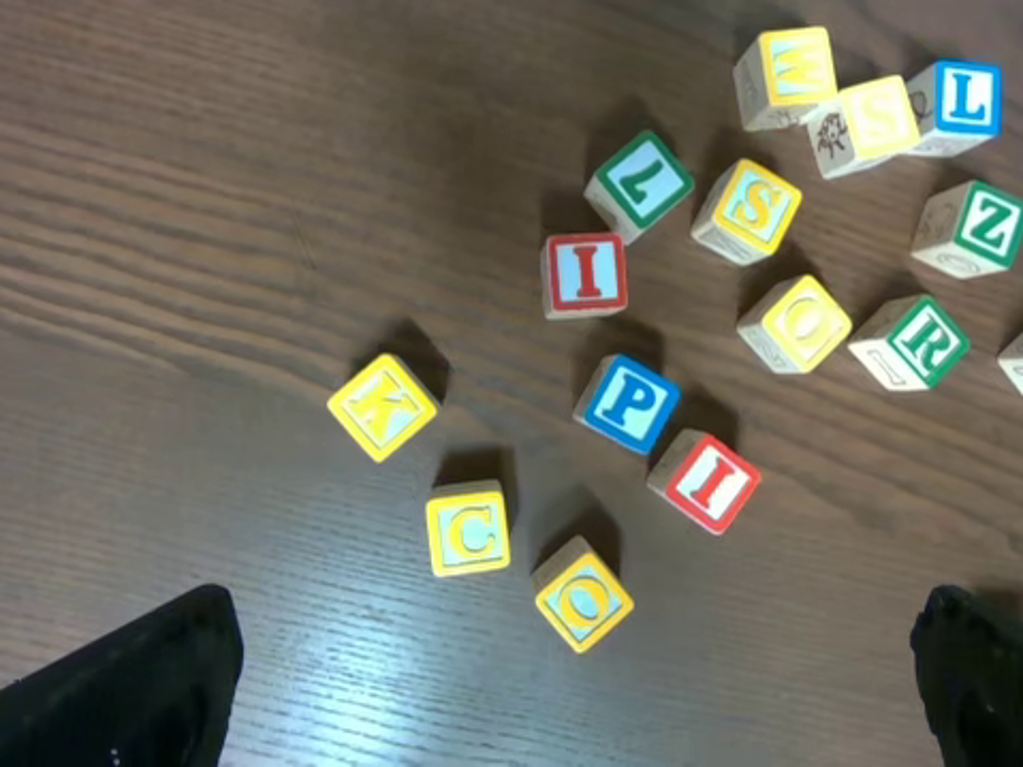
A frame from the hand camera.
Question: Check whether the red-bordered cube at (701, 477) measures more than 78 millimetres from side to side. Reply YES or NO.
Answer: NO

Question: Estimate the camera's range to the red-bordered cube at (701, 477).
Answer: 275 millimetres

